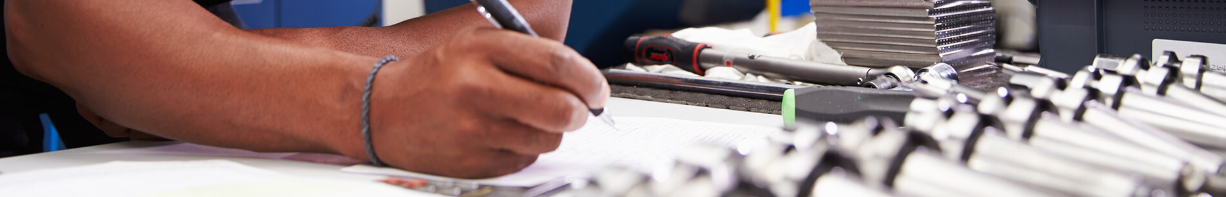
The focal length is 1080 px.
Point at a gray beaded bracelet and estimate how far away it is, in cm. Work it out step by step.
Pixel: (368, 109)
Opposite edges: (370, 163), (379, 59)
Apparent span = √((379 - 370)² + (163 - 59)²) = 104 px
Actual span ≈ 6.0 cm
Depth = focal length · actual span / apparent span = 1080 · 6.0 / 104 = 62.3 cm
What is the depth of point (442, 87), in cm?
58.0
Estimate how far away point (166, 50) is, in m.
0.663
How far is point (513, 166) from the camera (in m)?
0.628
